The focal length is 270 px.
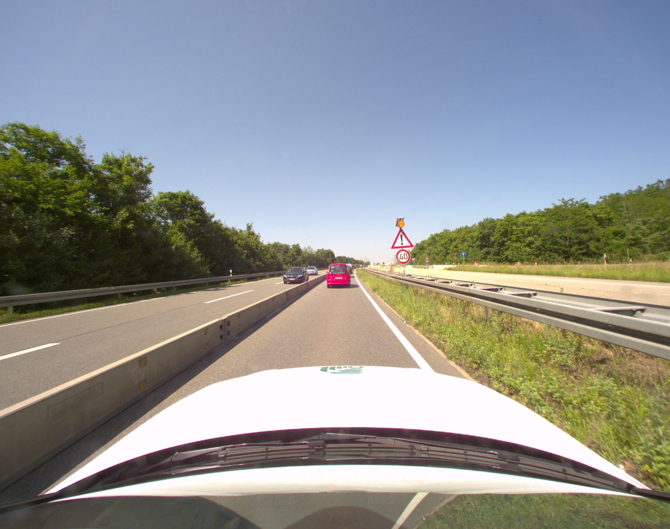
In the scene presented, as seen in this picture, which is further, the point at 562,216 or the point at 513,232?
the point at 513,232

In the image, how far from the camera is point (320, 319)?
25.1 feet

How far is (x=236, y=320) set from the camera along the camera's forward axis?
6.00 metres

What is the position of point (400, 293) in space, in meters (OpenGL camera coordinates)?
(2.59, -1.12, -10.50)

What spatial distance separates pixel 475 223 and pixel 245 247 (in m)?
57.5

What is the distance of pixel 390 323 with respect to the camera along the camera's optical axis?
270 inches

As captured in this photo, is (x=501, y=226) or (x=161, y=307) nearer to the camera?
(x=161, y=307)

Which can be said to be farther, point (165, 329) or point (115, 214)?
point (115, 214)

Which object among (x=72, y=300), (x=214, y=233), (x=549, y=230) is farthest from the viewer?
(x=549, y=230)

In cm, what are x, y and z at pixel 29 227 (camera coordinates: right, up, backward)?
(-1194, 141, -1063)

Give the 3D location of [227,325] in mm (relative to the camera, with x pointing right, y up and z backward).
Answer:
(-2209, -1240, -5518)

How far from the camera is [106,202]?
17.5 m

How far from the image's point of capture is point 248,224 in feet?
135

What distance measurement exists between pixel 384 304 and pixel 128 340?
7.67 m

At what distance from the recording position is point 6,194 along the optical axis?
10556mm

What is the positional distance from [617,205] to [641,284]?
48.3m

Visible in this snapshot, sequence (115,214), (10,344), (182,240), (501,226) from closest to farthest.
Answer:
(10,344) < (115,214) < (182,240) < (501,226)

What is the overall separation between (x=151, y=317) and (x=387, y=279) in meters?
13.9

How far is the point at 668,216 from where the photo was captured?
1395 inches

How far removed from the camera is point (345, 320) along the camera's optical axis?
7.43 metres

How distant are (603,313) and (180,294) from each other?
58.2 feet

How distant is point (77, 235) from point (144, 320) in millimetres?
8785

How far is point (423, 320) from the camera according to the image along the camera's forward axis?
20.4 feet
